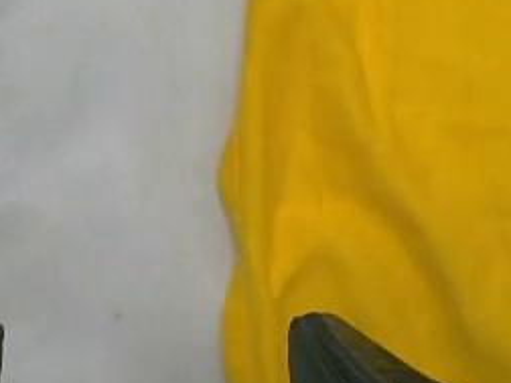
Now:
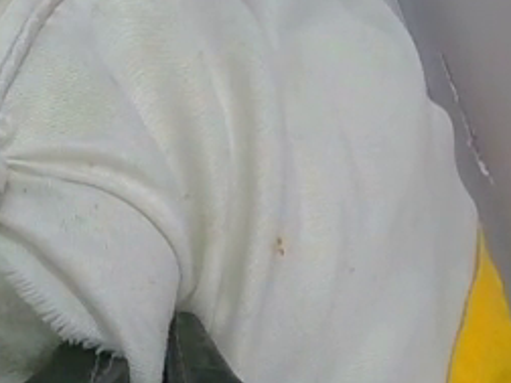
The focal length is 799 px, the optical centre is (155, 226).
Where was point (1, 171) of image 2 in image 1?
moved
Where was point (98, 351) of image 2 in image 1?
on the gripper
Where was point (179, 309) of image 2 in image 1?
moved
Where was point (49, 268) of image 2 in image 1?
moved
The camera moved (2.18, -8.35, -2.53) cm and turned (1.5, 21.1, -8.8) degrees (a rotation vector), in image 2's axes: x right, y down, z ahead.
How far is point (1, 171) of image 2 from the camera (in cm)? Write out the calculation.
Match in image 1: it moved, so can't triangulate
Depth by eye ≈ 12.3 cm
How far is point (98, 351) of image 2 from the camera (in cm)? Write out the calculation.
Match in image 1: it moves with the camera, so can't triangulate
Depth by eye ≈ 11.5 cm
